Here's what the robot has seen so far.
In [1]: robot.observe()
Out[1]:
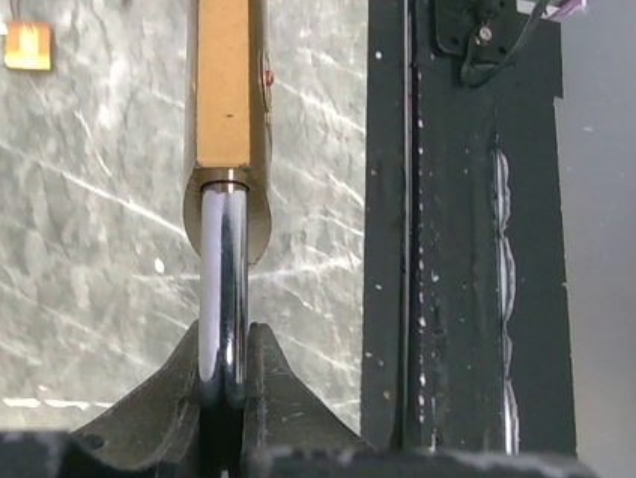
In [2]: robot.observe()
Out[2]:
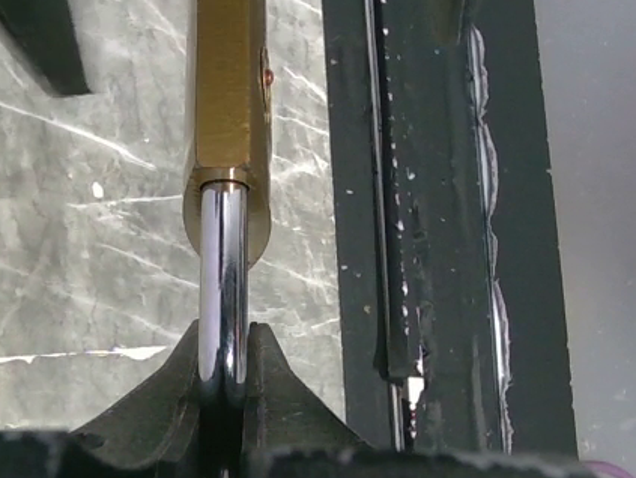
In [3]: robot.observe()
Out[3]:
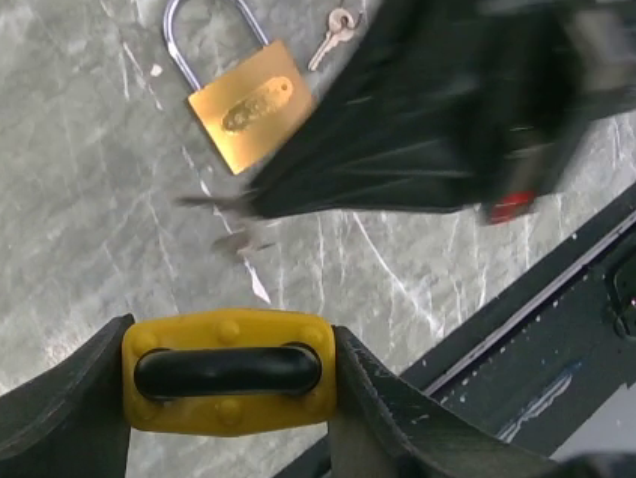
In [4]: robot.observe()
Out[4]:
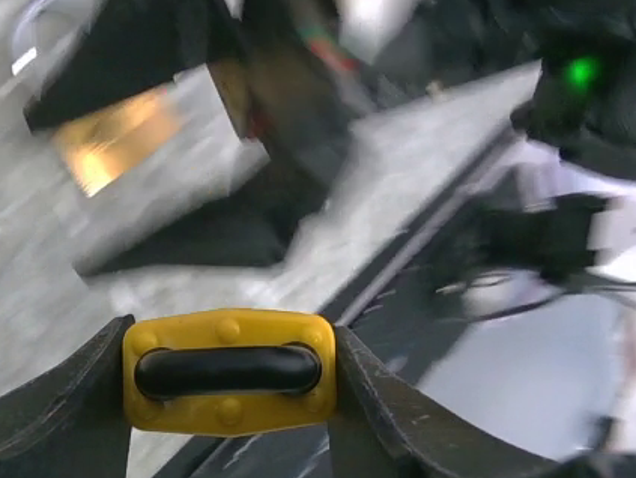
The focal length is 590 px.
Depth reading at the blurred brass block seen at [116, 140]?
13.0 inches
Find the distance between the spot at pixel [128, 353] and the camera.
4.6 inches
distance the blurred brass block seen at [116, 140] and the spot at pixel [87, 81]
4.1 inches
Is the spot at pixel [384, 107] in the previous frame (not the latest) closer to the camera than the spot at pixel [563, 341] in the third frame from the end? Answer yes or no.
yes
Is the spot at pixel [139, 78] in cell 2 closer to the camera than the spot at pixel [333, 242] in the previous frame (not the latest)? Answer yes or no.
yes
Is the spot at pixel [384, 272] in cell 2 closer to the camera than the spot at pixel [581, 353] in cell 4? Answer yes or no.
yes
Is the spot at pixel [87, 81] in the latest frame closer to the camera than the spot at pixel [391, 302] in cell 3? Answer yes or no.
yes
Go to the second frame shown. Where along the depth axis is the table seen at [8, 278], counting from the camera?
11.0 inches
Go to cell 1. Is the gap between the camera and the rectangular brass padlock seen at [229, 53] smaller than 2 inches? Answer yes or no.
no
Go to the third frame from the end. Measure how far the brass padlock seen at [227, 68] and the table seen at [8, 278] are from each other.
9.3 inches
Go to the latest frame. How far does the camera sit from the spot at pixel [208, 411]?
4.6 inches
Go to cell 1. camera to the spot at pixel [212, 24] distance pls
3.8 inches
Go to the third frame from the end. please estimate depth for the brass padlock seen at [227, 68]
3.7 inches
